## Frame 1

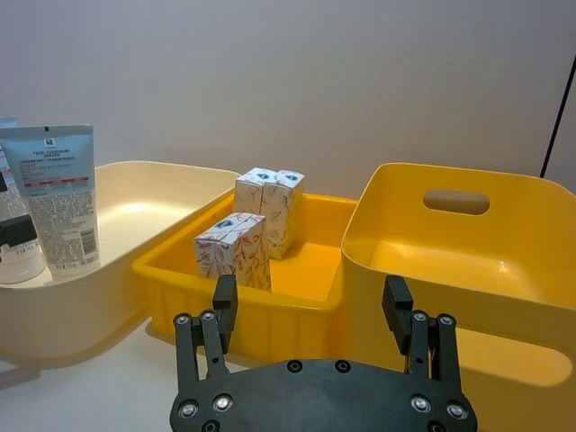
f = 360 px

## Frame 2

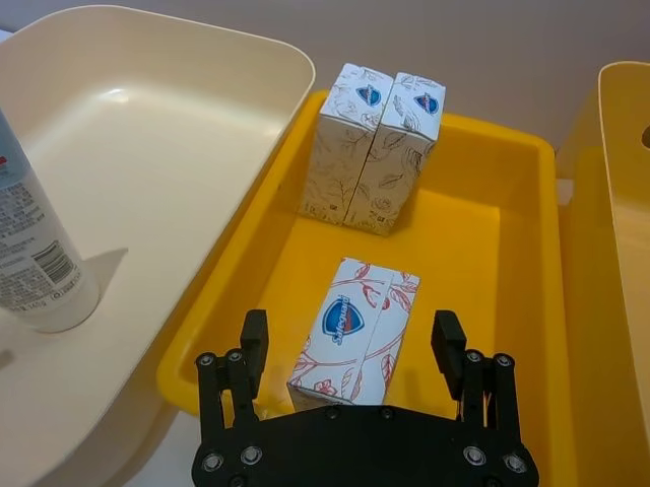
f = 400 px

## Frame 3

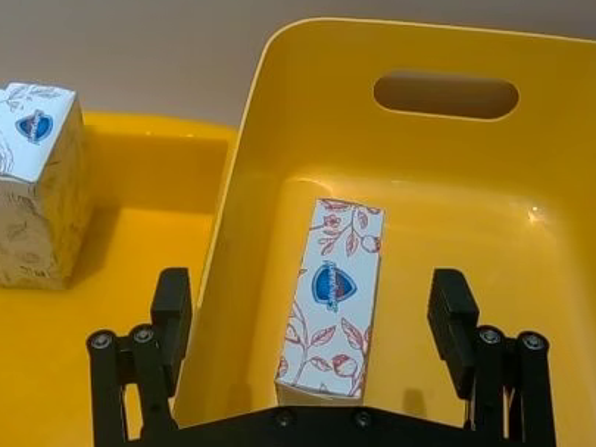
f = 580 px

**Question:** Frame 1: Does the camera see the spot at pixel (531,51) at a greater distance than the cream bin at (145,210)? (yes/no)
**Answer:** no

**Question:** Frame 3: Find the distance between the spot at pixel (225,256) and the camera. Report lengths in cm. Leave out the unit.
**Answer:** 23.2

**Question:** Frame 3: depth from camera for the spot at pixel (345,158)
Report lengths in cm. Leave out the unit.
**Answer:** 36.9

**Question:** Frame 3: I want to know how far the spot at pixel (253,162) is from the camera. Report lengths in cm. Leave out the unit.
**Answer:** 27.9

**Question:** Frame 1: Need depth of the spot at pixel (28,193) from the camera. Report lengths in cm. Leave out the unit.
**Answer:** 33.0

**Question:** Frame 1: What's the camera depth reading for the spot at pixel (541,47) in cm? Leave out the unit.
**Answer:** 38.1

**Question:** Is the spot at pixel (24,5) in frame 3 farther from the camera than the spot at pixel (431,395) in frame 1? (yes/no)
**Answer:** yes

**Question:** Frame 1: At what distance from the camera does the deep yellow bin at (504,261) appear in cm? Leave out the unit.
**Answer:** 45.0

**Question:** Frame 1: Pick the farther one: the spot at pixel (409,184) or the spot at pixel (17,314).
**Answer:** spot at pixel (409,184)

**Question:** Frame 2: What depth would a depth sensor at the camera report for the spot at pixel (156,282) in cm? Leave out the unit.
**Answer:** 27.9

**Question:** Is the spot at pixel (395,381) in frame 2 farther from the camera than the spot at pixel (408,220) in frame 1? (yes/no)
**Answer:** no

